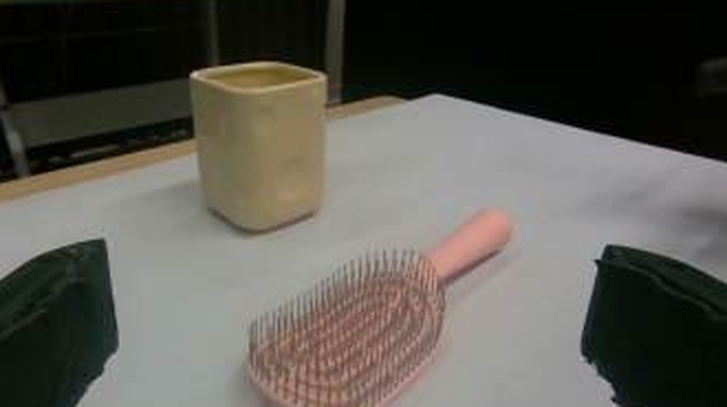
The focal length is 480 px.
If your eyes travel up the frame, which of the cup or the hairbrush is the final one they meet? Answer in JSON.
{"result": "the cup"}

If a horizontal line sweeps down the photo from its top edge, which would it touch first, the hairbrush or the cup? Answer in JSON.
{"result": "the cup"}

